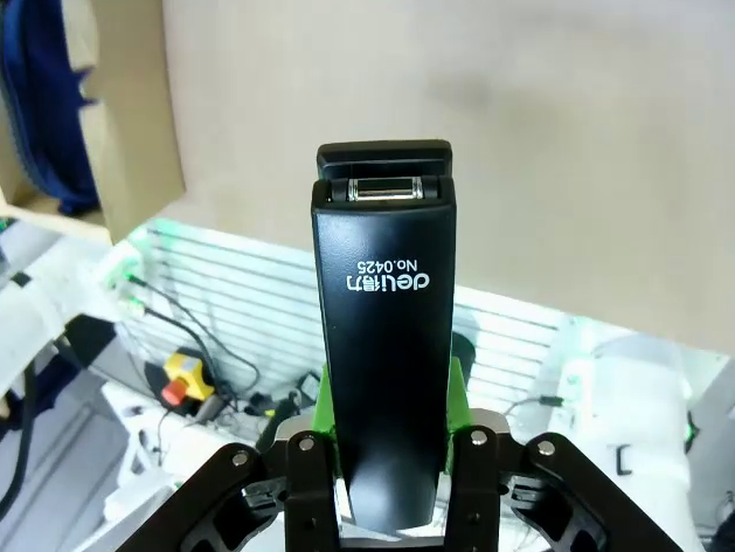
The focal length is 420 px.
The estimated depth of the black stapler located at <386, 333> from the camera is 0.095m.
The z-distance from the camera to the spot at <205, 474> is 0.090m.
The z-distance from the camera to the spot at <174, 378> is 0.724m.
A straight line from the spot at <224, 168> to the black stapler located at <386, 333> would be 0.256m long.
From the viewpoint of this photo, the spot at <300, 528> is 0.076m away.
The camera depth at the spot at <574, 430> is 0.436m.
The depth of the spot at <631, 446> exceeds that of the spot at <137, 23> by 0.112m.
The z-distance from the camera to the spot at <224, 168> is 0.304m.
